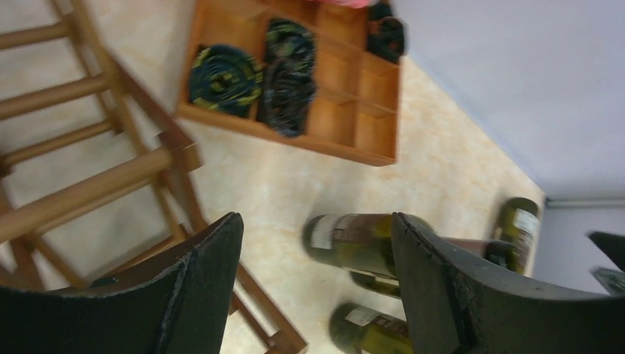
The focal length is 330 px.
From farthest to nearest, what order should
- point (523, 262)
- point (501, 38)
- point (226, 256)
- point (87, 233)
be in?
point (523, 262) > point (501, 38) > point (87, 233) > point (226, 256)

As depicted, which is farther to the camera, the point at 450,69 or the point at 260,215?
the point at 450,69

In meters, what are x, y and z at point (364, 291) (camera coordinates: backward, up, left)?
(-0.545, -0.192, -0.088)

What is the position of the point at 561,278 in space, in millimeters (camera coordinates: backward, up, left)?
(-833, -265, -647)

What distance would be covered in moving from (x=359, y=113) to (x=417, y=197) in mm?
202

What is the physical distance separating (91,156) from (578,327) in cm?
43.4

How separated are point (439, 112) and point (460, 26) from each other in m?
0.177

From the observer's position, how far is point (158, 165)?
0.636 feet

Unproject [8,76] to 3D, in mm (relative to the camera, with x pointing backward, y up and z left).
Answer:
(-337, 104, 315)

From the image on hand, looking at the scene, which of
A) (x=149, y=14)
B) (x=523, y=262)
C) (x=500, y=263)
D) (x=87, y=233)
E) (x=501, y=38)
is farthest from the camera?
(x=523, y=262)

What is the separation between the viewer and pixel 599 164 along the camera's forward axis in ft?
2.423

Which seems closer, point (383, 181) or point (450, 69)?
point (383, 181)

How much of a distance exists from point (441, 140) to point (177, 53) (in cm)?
52.5

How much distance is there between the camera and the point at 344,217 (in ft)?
1.424

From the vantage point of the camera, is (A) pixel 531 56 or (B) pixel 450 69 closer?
(A) pixel 531 56

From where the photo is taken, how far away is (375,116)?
58.0cm

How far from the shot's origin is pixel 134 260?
37.1cm

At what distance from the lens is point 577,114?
2.111 feet

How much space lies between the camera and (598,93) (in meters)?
0.587

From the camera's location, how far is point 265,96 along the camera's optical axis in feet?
1.362

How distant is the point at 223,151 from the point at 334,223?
0.179m

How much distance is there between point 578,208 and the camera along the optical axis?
2.884 feet

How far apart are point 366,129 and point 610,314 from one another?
0.544m
